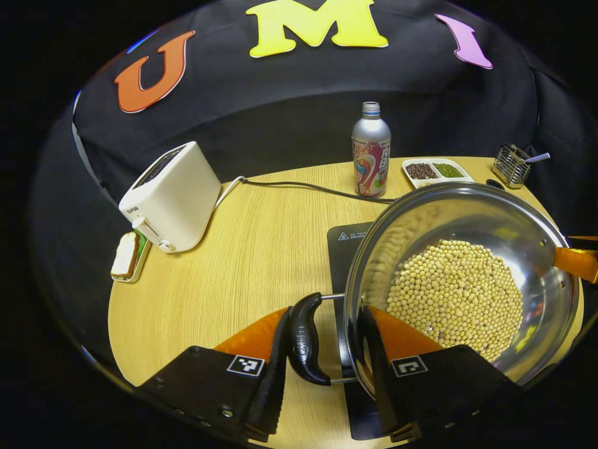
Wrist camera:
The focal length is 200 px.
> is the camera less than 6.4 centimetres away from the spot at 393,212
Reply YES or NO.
NO
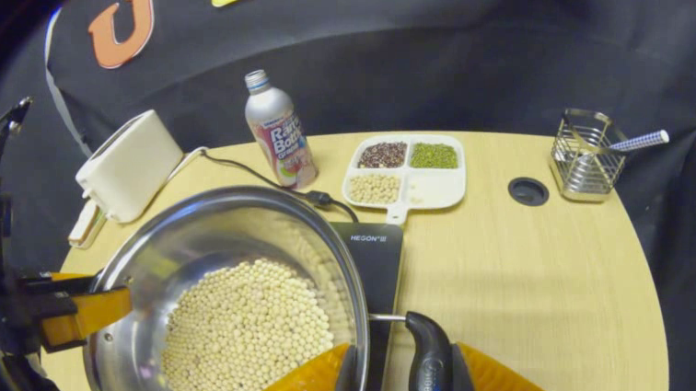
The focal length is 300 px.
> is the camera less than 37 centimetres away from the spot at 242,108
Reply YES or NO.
NO
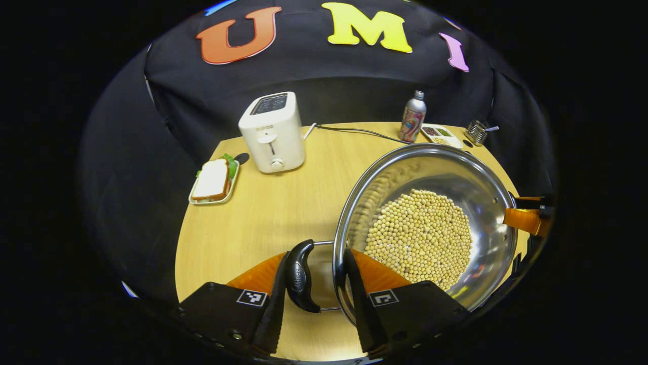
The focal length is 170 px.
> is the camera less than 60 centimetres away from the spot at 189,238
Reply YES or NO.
YES
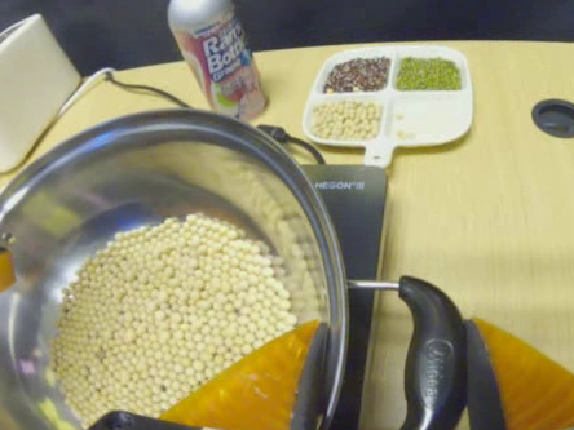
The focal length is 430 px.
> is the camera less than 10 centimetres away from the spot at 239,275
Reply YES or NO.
NO
